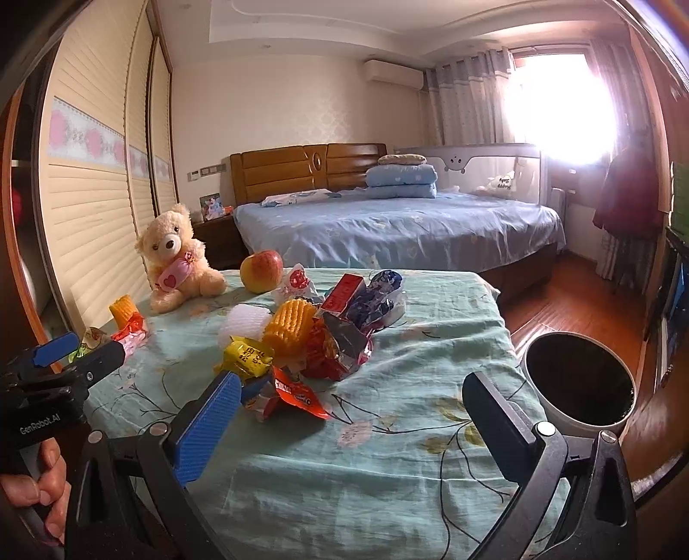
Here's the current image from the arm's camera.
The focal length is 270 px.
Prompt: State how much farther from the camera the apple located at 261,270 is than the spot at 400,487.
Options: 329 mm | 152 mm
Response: 329 mm

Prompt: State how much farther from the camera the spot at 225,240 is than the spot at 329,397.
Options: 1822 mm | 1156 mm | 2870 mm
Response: 1822 mm

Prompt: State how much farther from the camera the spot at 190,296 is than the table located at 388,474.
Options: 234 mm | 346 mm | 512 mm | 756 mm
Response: 346 mm

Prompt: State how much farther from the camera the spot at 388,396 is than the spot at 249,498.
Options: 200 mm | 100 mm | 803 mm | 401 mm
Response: 100 mm

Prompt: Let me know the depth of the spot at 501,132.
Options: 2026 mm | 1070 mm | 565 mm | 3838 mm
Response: 2026 mm

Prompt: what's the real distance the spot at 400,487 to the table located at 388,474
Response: 15 mm

